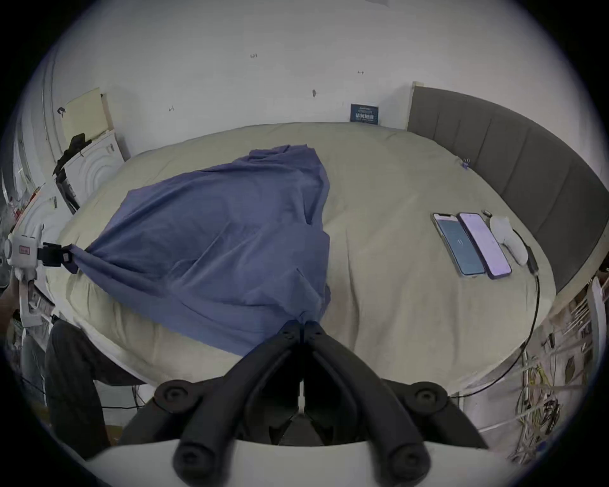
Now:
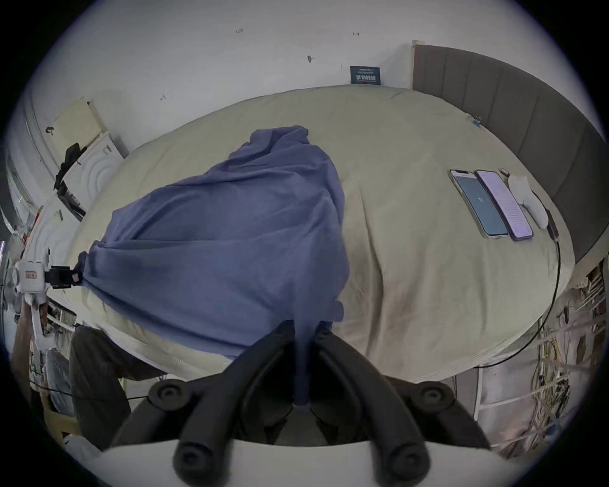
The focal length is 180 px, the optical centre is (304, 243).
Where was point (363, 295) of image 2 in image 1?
[340, 327]
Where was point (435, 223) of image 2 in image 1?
[413, 264]
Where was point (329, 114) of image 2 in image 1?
[326, 151]
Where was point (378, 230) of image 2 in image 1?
[359, 268]
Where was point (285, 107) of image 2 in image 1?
[286, 138]
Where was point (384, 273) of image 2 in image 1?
[361, 308]
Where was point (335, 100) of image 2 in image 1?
[333, 136]
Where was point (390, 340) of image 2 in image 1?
hidden
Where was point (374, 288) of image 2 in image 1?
[351, 321]
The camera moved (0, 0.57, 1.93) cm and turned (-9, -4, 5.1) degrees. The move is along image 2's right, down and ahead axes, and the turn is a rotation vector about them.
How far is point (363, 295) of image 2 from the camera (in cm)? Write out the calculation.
Same point in image 1: (340, 327)
Lens distortion: too large to triangulate
Depth ≈ 16.6 cm
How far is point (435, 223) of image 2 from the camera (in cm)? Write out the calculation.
Same point in image 1: (413, 264)
Lens distortion: too large to triangulate
Depth ≈ 19.4 cm
